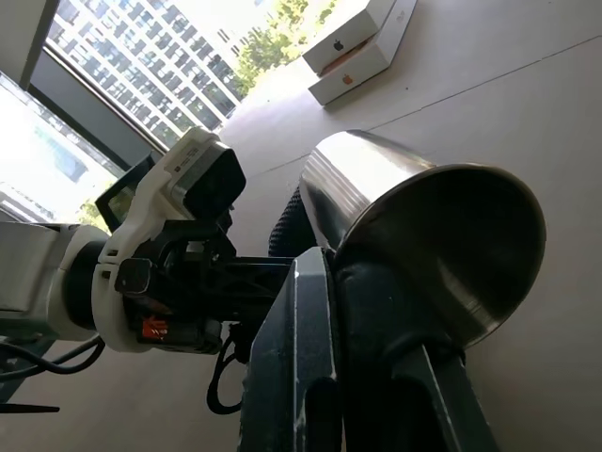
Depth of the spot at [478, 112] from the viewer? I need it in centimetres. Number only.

21.6

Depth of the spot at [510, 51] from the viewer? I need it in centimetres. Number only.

23.2

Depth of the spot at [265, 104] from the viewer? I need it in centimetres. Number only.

66.3

